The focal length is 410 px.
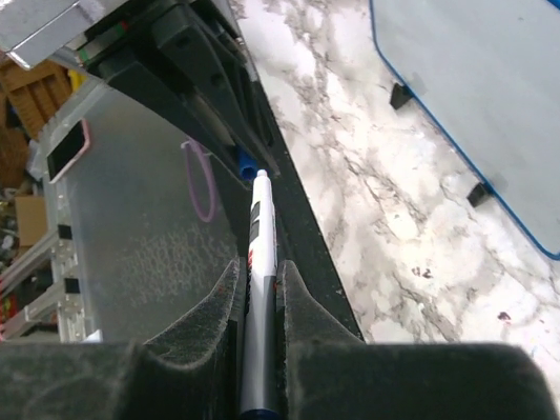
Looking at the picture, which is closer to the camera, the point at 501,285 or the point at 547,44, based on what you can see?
the point at 547,44

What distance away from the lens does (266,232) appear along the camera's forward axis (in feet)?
0.50

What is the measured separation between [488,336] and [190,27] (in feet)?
1.19

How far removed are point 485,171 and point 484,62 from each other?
0.395 ft

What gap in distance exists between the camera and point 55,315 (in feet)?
2.70

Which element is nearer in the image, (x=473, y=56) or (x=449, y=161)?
(x=473, y=56)

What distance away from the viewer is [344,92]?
1.696 feet

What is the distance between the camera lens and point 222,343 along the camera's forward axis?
0.256 feet

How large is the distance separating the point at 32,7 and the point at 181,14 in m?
0.07

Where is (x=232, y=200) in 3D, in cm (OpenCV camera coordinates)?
(-6.8, -1.3, 59.2)

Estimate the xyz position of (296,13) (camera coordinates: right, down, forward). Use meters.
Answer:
(0.024, -0.280, 0.586)

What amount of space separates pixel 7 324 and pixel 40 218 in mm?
1265

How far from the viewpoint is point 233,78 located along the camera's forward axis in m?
0.26

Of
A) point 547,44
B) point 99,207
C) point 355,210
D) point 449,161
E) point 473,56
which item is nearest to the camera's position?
point 547,44

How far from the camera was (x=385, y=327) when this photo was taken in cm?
43.6

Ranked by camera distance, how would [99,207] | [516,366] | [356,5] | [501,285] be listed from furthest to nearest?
[99,207] → [356,5] → [501,285] → [516,366]

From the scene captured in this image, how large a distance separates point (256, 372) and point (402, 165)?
0.40m

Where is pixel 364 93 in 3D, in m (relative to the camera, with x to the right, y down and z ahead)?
(0.102, -0.142, 0.501)

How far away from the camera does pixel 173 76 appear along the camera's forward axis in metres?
0.23

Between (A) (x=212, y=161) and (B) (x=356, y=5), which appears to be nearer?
(B) (x=356, y=5)

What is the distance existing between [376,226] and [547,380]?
8.31 inches

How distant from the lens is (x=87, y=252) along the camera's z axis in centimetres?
78.9

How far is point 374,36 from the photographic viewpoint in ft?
1.51
